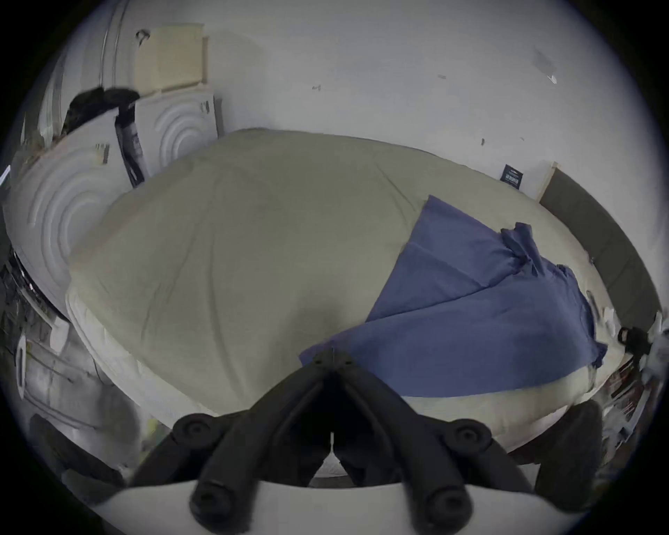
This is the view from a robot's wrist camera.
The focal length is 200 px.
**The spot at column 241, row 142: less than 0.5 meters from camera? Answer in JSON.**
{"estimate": false}

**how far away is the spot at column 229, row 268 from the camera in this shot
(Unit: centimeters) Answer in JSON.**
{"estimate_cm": 22.6}

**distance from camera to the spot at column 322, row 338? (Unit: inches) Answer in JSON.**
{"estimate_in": 7.1}

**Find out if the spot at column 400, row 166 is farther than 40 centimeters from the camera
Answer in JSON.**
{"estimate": true}

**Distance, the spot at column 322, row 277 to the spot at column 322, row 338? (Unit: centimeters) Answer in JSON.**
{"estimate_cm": 7.5}

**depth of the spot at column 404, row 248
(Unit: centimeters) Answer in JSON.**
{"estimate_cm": 27.6}

